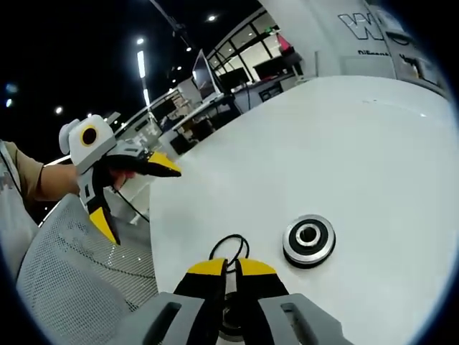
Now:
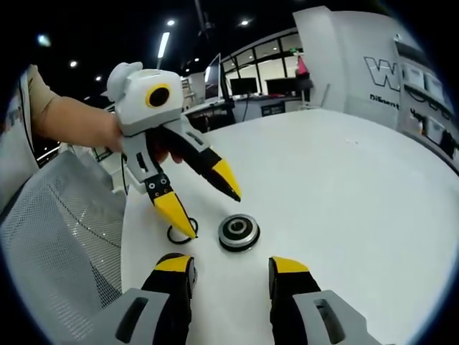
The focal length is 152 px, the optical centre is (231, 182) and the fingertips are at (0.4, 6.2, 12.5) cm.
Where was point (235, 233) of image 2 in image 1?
[306, 245]
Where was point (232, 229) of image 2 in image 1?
[302, 240]
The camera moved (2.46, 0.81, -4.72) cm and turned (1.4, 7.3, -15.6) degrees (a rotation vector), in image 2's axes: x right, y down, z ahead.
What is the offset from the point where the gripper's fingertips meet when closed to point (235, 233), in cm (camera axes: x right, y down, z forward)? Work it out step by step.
Same point in image 1: (306, 245)
Lens distortion: too large to triangulate
Depth by eye ≈ 14.4 cm
Right of the camera ≈ 0.4 cm
Down from the camera ≈ 5.1 cm
Offset = (right, down, depth) − fingertips = (0.4, 5.1, 14.4) − (0.4, 6.2, 12.5) = (0.0, -1.1, 1.9) cm
If I closed now, would that point be between the fingertips? no
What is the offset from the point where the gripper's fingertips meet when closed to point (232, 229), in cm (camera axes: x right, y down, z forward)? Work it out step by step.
Same point in image 1: (302, 240)
Lens distortion: too large to triangulate
Depth by eye ≈ 15.0 cm
Right of the camera ≈ 0.1 cm
Down from the camera ≈ 4.8 cm
Offset = (right, down, depth) − fingertips = (0.1, 4.8, 15.0) − (0.4, 6.2, 12.5) = (-0.3, -1.4, 2.5) cm
If I closed now, would that point be between the fingertips? no
